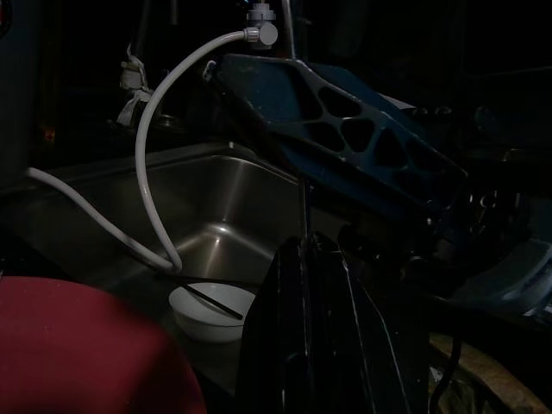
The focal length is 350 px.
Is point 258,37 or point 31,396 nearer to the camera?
point 31,396

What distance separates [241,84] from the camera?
0.09 metres

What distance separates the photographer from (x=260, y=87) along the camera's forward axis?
0.282 ft

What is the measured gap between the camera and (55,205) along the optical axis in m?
0.40

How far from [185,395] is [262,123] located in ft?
0.59

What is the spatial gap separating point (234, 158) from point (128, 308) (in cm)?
47.1

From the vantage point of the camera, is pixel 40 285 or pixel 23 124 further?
pixel 23 124

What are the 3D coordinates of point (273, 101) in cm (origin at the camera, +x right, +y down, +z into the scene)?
(-0.1, -2.5, 8.6)

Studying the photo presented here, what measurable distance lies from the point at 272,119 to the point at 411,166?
0.04 metres

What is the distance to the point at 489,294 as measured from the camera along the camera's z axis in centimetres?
11.0

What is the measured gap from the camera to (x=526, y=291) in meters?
0.11

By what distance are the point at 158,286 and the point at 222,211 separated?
0.20 metres

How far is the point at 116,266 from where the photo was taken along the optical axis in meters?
0.53

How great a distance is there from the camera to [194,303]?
54.1 cm

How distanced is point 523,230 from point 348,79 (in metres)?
0.07

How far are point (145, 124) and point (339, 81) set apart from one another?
1.239ft

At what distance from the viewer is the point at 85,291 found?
236 mm

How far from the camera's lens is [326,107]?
8.8 cm

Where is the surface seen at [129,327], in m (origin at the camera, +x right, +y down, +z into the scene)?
(-0.097, 0.081, 0.228)

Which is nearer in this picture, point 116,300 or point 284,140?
point 284,140

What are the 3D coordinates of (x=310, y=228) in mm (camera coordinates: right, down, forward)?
(8, 7, 91)

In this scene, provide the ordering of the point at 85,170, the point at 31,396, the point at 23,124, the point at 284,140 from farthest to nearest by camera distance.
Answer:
the point at 85,170, the point at 23,124, the point at 31,396, the point at 284,140

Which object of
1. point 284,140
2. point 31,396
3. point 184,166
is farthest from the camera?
point 184,166
